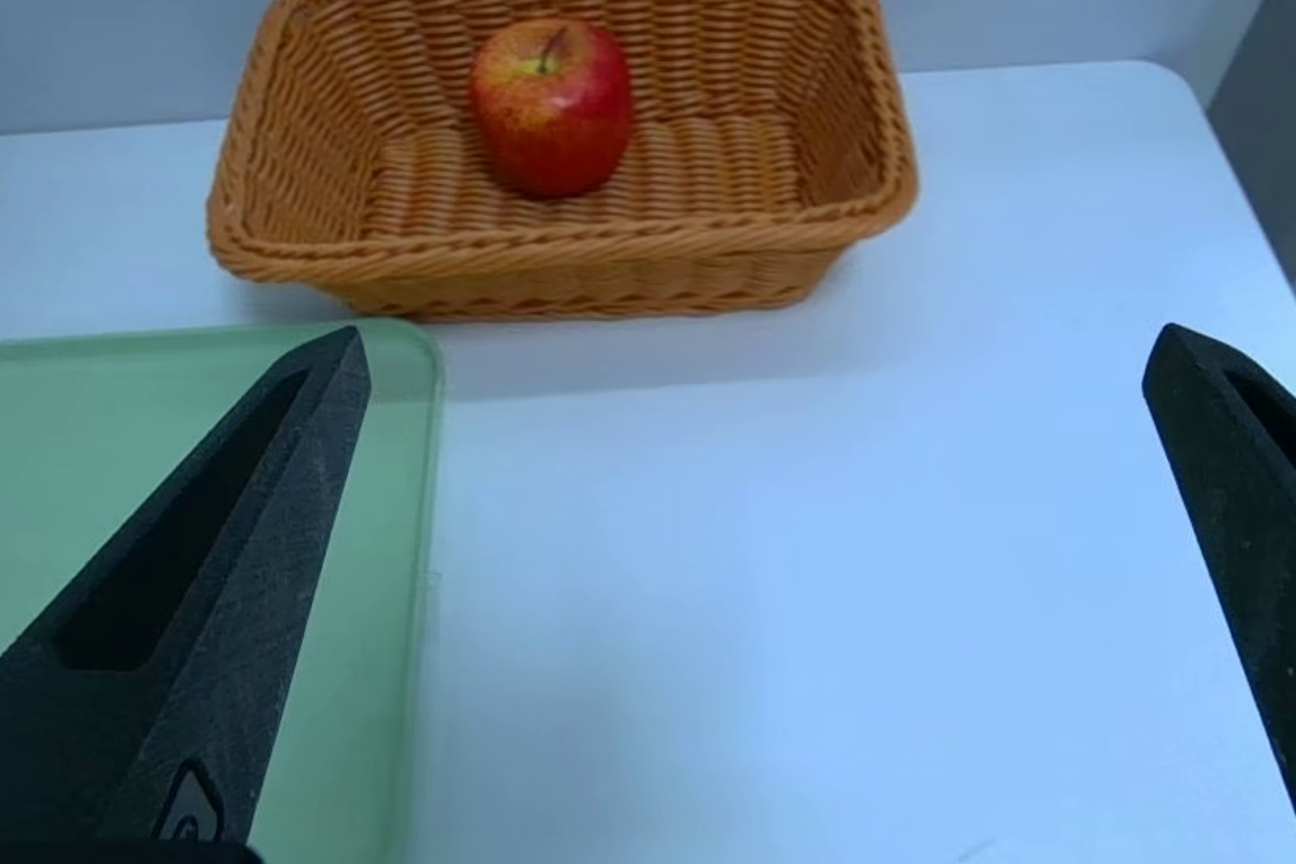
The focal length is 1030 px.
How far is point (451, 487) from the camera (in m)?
0.444
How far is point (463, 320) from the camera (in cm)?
49.2
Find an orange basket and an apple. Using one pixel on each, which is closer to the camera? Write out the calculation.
Orange basket: at (359, 202), depth: about 52.4 cm
Apple: at (548, 79), depth: about 46.4 cm
Compare the depths: 46.4 < 52.4
Answer: apple
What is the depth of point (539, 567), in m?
0.421
